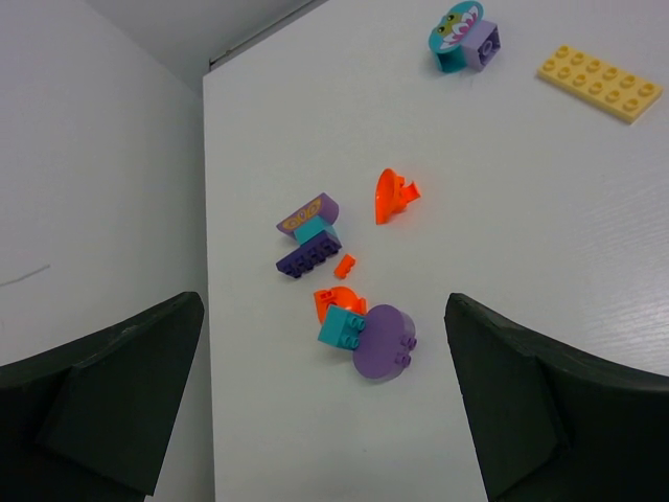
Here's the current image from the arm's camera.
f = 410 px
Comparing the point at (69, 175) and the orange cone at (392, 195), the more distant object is the point at (69, 175).
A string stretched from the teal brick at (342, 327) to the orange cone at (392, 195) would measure 148mm.
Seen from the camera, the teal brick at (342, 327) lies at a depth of 331mm.
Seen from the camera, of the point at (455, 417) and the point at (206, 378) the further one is the point at (206, 378).
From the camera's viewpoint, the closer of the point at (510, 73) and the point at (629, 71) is the point at (629, 71).
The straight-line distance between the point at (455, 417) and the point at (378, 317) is 102mm.
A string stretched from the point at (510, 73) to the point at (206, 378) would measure 515mm.
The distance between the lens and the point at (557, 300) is 321mm.
